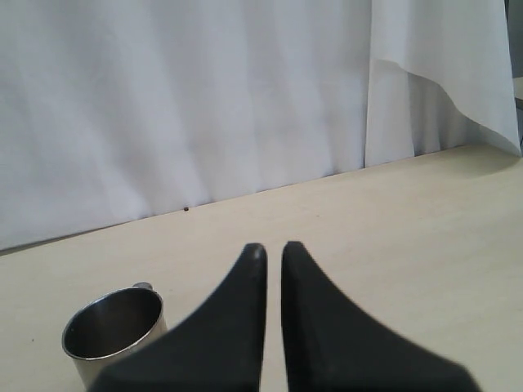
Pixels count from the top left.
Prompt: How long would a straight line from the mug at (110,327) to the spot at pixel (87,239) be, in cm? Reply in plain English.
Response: Around 32.8 cm.

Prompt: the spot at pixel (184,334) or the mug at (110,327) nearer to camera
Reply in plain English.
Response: Should be the spot at pixel (184,334).

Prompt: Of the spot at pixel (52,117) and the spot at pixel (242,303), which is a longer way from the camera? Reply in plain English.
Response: The farther one is the spot at pixel (52,117).

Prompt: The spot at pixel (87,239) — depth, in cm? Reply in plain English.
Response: It's about 67.6 cm away.

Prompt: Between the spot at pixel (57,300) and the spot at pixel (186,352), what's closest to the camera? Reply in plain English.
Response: The spot at pixel (186,352), it seems.

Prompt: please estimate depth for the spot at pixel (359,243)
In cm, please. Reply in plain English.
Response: That's 55.1 cm.

